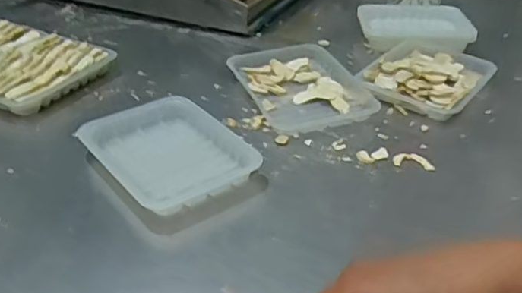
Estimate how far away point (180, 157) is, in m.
0.506
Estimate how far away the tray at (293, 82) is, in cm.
64.1
